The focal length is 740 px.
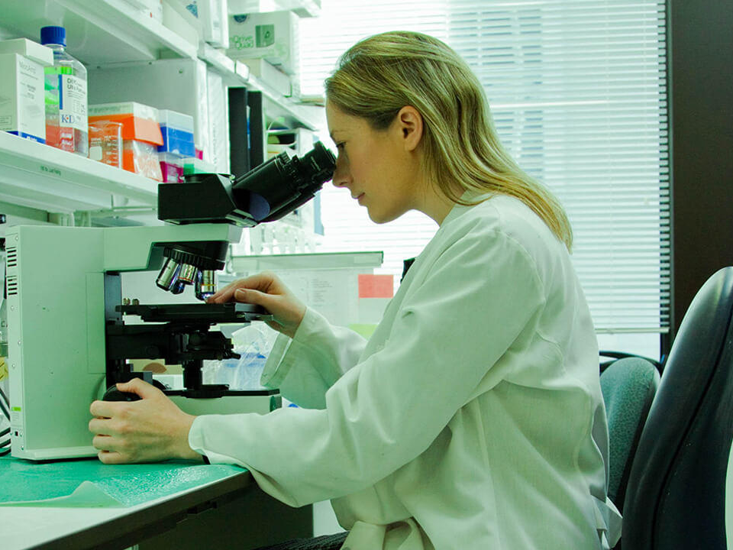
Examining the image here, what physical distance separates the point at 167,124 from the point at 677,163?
6.63ft

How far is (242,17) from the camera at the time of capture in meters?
2.39

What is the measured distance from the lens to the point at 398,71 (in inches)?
44.0

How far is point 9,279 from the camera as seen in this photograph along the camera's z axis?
1.04 metres

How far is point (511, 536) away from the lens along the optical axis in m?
0.91

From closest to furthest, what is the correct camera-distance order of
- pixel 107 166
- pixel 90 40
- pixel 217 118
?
pixel 107 166, pixel 90 40, pixel 217 118

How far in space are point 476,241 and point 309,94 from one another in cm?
179

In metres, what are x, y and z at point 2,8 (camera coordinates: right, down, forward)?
(-0.71, -0.52, 1.43)

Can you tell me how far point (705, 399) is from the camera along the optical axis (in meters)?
0.83

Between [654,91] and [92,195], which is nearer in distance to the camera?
[92,195]

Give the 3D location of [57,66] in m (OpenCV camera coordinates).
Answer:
(-0.56, -0.38, 1.32)

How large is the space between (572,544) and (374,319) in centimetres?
150

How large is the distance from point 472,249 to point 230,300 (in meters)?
0.52

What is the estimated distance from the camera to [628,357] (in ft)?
4.64

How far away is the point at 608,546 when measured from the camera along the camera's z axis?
1074 mm

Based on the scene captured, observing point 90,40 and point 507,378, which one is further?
point 90,40

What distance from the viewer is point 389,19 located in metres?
3.15

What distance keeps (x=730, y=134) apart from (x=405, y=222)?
1.28 metres

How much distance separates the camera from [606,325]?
2994 mm

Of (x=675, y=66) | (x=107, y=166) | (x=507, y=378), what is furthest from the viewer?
(x=675, y=66)

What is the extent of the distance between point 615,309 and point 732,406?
2.23 meters

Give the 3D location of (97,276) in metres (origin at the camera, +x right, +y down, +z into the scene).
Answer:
(-0.40, 0.00, 1.10)

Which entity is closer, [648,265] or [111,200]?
[111,200]
